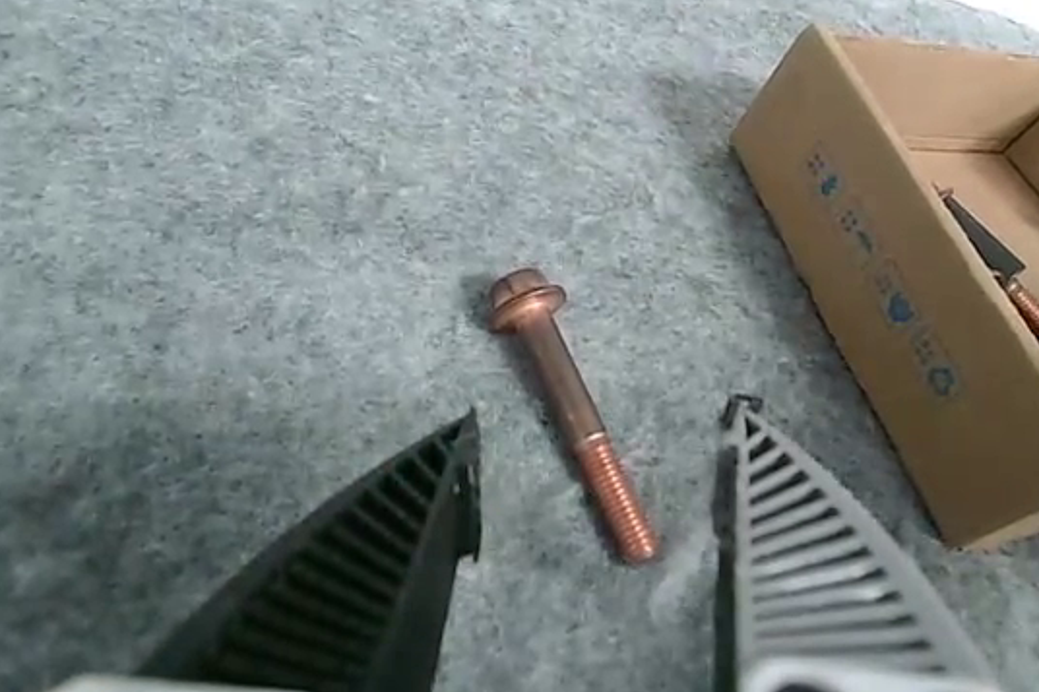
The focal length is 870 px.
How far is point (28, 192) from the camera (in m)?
0.215
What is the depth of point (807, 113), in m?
0.288
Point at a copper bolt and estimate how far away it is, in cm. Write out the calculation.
Pixel: (574, 415)
Endpoints: (513, 271), (621, 559)
Size in pixels = √((621 − 513)² + (559 − 271)²) = 308 px
True size ≈ 7.7 cm
Depth = focal length × true size / size in pixels = 870 × 7.7 / 308 = 21.8 cm
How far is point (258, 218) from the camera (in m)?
0.233
